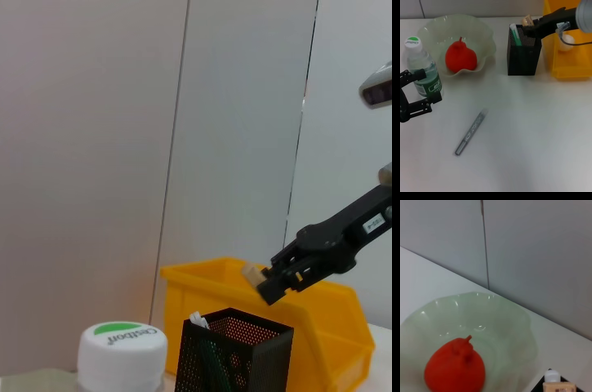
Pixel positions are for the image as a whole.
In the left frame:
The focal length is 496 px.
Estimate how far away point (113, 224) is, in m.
0.56
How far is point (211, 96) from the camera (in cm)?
69.4
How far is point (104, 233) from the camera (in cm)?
55.0
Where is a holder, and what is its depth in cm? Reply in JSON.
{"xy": [235, 350], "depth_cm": 39.3}
